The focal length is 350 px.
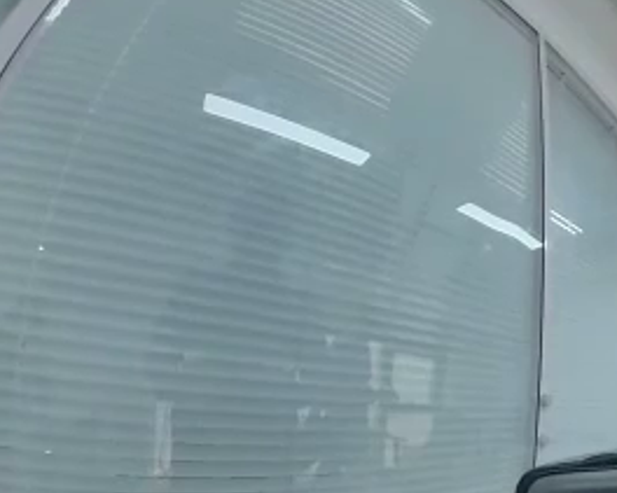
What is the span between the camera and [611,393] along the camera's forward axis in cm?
69.9

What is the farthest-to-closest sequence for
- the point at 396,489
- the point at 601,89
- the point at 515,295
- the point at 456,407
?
the point at 601,89 > the point at 515,295 > the point at 456,407 > the point at 396,489

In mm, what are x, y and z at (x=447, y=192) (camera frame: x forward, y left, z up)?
(700, -271, 120)

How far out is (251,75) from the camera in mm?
632

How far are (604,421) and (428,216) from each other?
0.789 metres

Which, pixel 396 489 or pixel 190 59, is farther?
pixel 190 59

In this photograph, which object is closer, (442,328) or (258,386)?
(258,386)

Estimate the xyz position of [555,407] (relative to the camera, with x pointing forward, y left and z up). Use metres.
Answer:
(0.618, -0.552, -0.364)

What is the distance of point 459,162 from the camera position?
0.733 m

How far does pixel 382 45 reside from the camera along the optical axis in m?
0.752

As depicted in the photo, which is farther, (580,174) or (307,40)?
(580,174)

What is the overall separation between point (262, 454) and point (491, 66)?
1051mm

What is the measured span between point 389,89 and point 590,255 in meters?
0.733

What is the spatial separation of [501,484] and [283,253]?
24.79 inches

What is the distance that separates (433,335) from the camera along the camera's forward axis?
1.969 feet

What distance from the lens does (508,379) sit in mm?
619

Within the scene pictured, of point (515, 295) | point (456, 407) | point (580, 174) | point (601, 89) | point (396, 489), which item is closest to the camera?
point (396, 489)

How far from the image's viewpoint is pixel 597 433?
0.639 m

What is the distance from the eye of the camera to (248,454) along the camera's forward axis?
1.528ft

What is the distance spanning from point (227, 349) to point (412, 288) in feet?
1.058

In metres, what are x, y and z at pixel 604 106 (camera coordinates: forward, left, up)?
(1.151, -1.138, 0.689)

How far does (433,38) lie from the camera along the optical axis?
82.0 cm

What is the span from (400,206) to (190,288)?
0.377 meters
